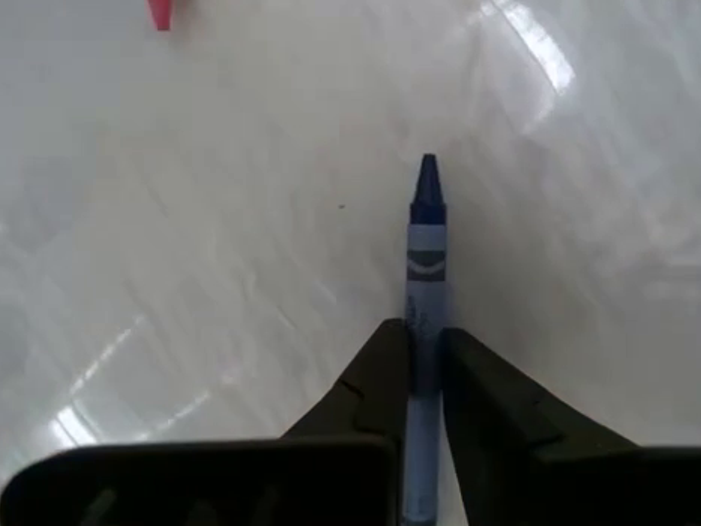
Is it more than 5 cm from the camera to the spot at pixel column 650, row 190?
Yes.
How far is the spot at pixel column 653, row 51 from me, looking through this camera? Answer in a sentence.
The spot at pixel column 653, row 51 has a depth from the camera of 9 cm.
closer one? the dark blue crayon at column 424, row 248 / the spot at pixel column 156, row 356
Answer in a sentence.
Of the dark blue crayon at column 424, row 248 and the spot at pixel column 156, row 356, the one in front from the camera's view is the dark blue crayon at column 424, row 248.
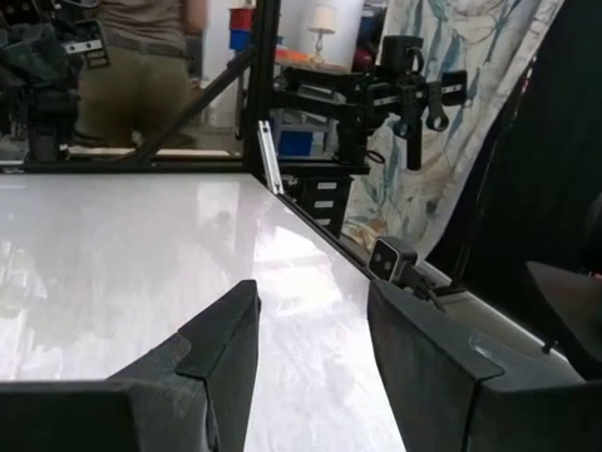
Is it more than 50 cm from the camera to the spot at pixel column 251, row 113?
Yes.
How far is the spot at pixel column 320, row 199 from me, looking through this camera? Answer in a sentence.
The spot at pixel column 320, row 199 has a depth from the camera of 101 cm.
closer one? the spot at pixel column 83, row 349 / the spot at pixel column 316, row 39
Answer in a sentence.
Of the spot at pixel column 83, row 349 and the spot at pixel column 316, row 39, the one in front from the camera's view is the spot at pixel column 83, row 349.
